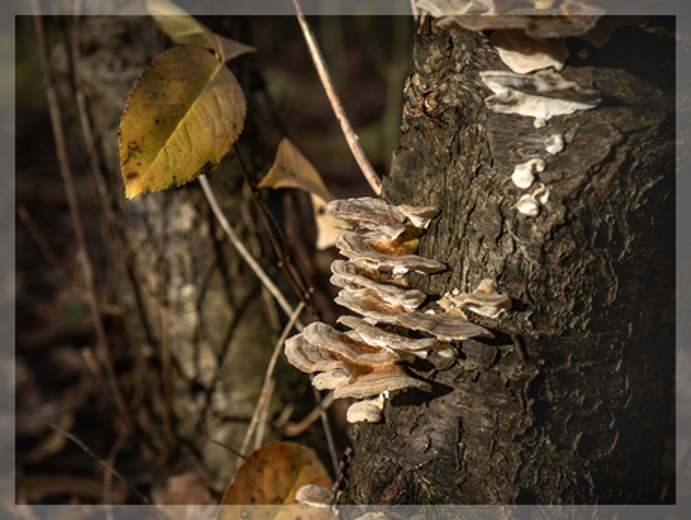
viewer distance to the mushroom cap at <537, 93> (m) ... 0.319
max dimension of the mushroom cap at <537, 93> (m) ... 0.041
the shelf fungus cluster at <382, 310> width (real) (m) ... 0.082
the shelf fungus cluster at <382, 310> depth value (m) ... 0.346
